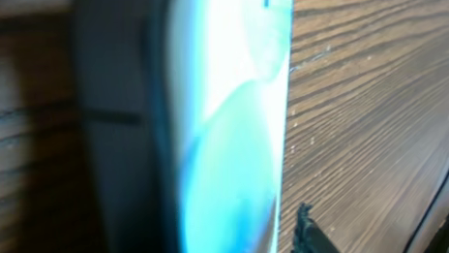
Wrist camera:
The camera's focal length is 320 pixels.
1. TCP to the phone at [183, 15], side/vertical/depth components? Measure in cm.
0.9 centimeters left, 6.5 centimeters up and 0.7 centimeters back
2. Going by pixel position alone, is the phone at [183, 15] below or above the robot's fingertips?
above
